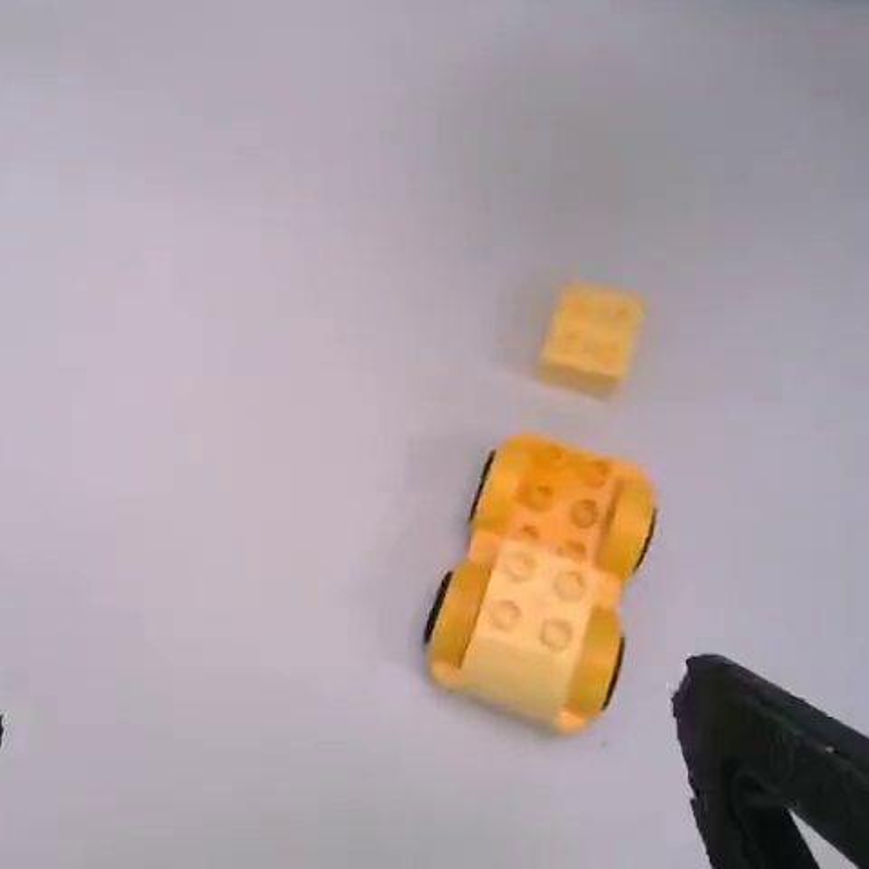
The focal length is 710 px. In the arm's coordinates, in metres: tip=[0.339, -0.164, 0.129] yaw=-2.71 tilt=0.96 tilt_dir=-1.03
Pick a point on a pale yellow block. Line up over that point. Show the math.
Pale yellow block: at (585, 357)
Spot straight below the gripper: (416, 769)
Gap right in the picture ≈ 0.075 m
Gap up in the picture ≈ 0.142 m
Picture right, in the arm's axes = (cos(yaw), sin(yaw)) = (cos(-2.71), sin(-2.71)) = (-0.908, -0.418)
Picture up, in the arm's axes = (-sin(yaw), cos(yaw)) = (0.418, -0.908)
Move = gap right * picture right + gap up * picture up = 0.075 * (-0.908, -0.418) + 0.142 * (0.418, -0.908) = (-0.009, -0.160) m
Target = tip + move = (0.339, -0.164) + (-0.009, -0.160) = (0.330, -0.324) m
Length of the move = sqrt((-0.009)^2 + (-0.160)^2) = 0.160 m
Already lined up (within 0.02 m)? 0.160 >= 0.02, so no
